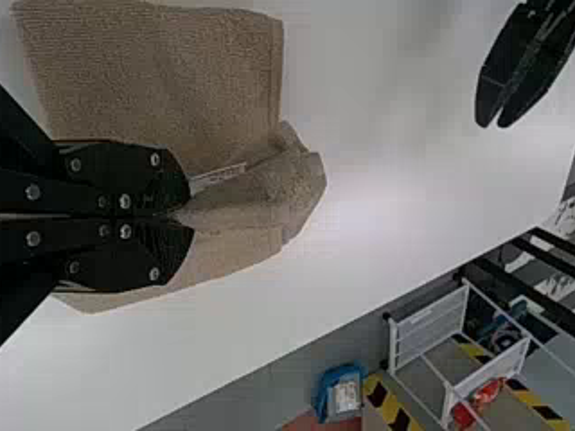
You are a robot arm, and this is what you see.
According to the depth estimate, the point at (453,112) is 44.7 cm from the camera.
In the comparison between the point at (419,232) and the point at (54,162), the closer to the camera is the point at (54,162).
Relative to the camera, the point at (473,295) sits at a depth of 230.2 cm.
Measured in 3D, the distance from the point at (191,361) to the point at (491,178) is 46.2 cm.
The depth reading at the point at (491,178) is 53.7 cm.
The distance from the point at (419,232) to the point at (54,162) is 45.2 cm.
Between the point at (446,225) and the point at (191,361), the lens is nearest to the point at (191,361).
